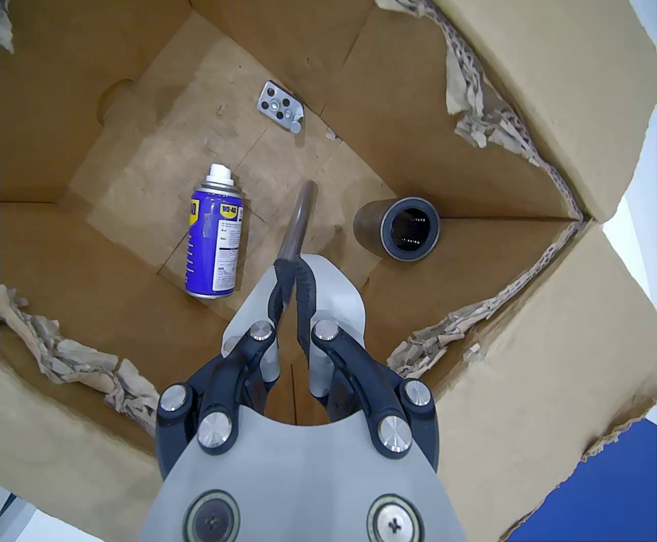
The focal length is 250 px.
**Question:** Report the depth value at the small metal bracket at (278, 107). No need to be exact.
**Answer:** 21 centimeters

**Question:** distance from camera to the spot at pixel (88, 54)? No need to be exact.
**Answer:** 16 centimeters

**Question:** How far off is the small metal bracket at (278, 107) from the spot at pixel (536, 77)? No need to be exact.
**Answer:** 18 centimeters

**Question:** Give me the direct distance from the spot at pixel (378, 427) to the spot at pixel (342, 511). No need to be exact.
**Answer:** 2 centimeters

**Question:** Need the closer of the spot at pixel (536, 77) and the spot at pixel (285, 355) to the camera.
**Answer:** The spot at pixel (536, 77)

